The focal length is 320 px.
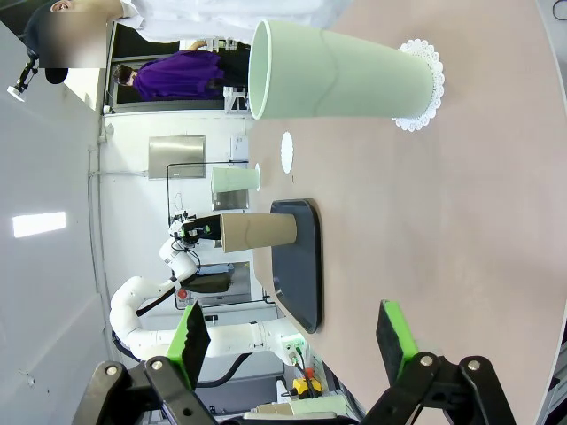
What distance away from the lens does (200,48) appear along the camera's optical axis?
2285 millimetres

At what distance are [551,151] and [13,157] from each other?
3.017 meters

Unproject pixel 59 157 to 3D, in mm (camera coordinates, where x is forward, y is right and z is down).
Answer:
(2828, -2492, -698)

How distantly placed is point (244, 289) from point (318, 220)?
3974 millimetres

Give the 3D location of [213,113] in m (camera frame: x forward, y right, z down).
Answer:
(4.470, -1.117, -1.585)

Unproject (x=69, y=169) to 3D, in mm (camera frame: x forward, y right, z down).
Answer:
(3110, -2558, -604)

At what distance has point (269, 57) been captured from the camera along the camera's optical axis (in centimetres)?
20.5

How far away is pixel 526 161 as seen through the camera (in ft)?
0.578

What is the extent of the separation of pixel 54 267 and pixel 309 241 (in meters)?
3.128

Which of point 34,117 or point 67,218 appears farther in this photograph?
point 67,218

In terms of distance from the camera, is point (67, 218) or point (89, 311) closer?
point (67, 218)

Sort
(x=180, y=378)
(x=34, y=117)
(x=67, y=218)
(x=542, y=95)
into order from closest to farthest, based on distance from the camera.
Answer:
1. (x=180, y=378)
2. (x=542, y=95)
3. (x=34, y=117)
4. (x=67, y=218)

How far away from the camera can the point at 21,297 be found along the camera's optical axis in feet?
6.203

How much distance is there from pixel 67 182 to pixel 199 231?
114.08 inches

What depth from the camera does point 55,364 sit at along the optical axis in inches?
87.19

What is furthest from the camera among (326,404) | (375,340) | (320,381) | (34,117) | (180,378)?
(34,117)

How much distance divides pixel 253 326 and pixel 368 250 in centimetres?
80.3

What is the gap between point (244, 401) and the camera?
14.385 ft

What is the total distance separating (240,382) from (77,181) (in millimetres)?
3623

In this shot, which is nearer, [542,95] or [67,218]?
[542,95]

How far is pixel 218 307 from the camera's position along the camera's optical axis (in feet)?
14.005

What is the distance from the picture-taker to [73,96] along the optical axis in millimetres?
3093

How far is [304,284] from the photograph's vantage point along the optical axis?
64.9 centimetres
